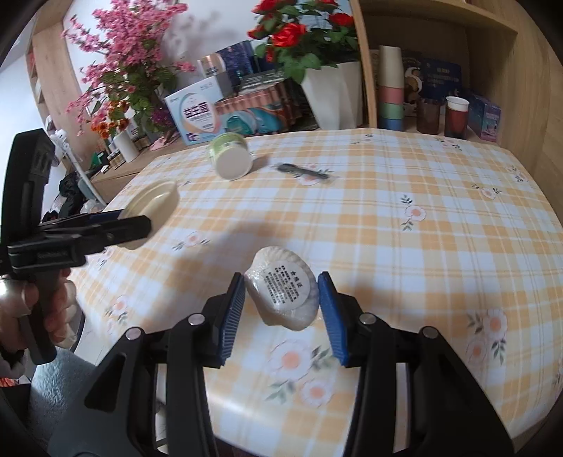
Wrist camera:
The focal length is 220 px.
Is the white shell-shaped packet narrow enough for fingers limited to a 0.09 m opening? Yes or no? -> Yes.
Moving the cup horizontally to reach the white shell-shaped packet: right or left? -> left
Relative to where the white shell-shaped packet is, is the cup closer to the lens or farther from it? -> farther
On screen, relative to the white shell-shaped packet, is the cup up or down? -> up
